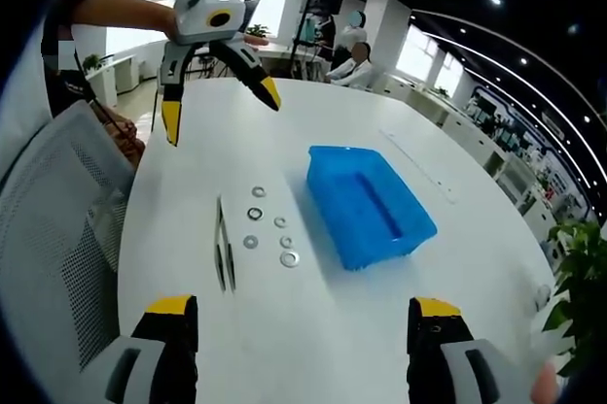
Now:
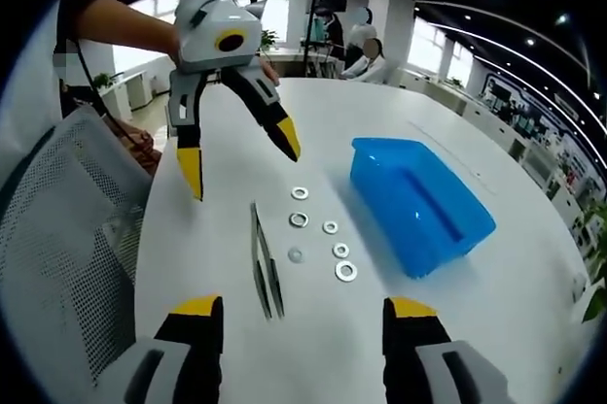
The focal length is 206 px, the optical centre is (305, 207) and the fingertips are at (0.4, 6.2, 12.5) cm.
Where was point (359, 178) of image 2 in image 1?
[313, 182]
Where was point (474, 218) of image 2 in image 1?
[416, 221]
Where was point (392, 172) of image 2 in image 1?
[346, 177]
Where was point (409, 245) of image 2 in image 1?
[346, 241]
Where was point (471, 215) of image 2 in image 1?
[414, 218]
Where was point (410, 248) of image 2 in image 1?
[349, 243]
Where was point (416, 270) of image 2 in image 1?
[352, 263]
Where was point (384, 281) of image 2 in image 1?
[323, 270]
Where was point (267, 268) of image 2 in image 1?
[225, 251]
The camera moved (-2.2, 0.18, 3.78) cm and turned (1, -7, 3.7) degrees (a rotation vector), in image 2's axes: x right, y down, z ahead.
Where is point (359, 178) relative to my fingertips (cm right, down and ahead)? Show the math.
In image 1: (313, 182)
Lens distortion: too large to triangulate
Depth ≈ 23.7 cm
Right of the camera ≈ 6.4 cm
Down from the camera ≈ -3.5 cm
From the fingertips = (right, down, depth) − fingertips = (6.4, -3.5, 23.7) − (0.4, 6.2, 12.5) = (6.0, -9.7, 11.2) cm
Would the fingertips close on that exact spot? no
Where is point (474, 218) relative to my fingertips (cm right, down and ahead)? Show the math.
In image 1: (416, 221)
Lens distortion: too large to triangulate
Depth ≈ 18.0 cm
Right of the camera ≈ 19.7 cm
Down from the camera ≈ 1.2 cm
From the fingertips = (right, down, depth) − fingertips = (19.7, 1.2, 18.0) − (0.4, 6.2, 12.5) = (19.3, -5.0, 5.5) cm
Would the fingertips close on that exact spot? no
